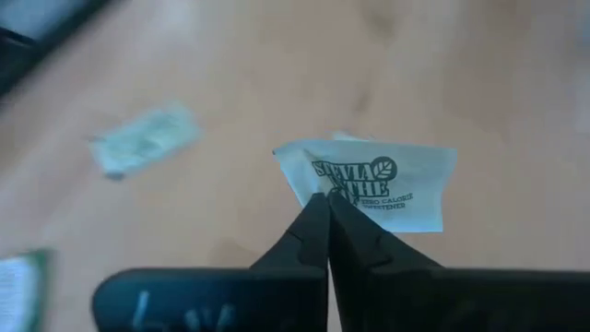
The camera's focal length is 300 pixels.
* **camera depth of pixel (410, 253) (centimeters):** 6.6
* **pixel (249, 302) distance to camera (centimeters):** 3.6
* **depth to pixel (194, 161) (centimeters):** 18.9
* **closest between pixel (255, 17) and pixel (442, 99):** pixel (442, 99)
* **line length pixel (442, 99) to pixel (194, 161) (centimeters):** 17.9
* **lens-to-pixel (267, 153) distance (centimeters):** 19.3
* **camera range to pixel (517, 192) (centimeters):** 18.4
